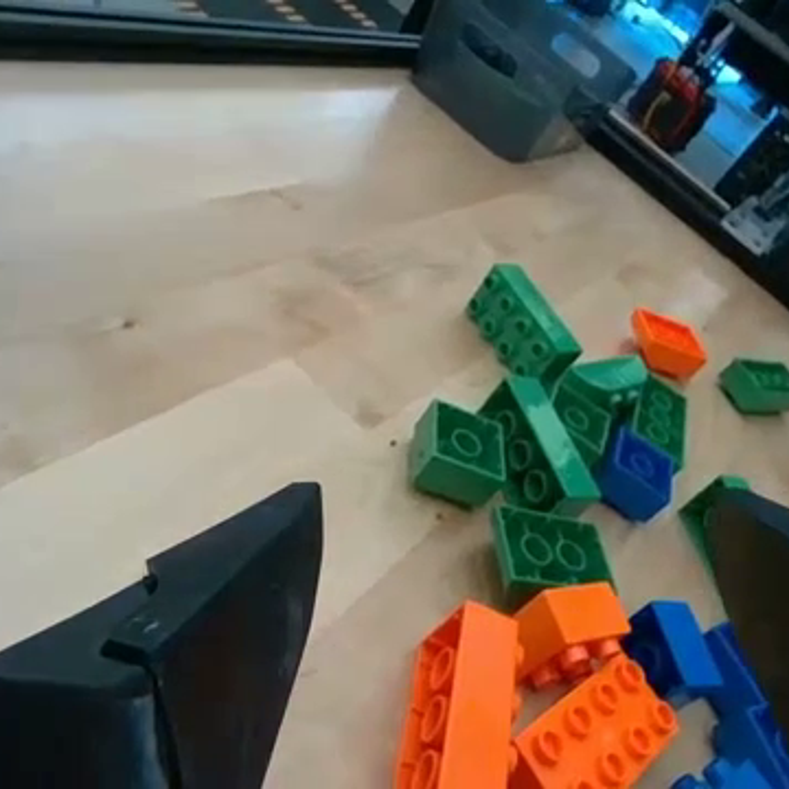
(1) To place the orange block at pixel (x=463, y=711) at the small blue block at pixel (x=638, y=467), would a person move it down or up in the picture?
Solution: Up.
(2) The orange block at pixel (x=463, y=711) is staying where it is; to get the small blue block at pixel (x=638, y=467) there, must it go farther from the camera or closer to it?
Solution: Closer.
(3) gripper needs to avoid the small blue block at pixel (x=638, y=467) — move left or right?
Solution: Left.
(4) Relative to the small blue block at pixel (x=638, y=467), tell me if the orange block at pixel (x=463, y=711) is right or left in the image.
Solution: Left.
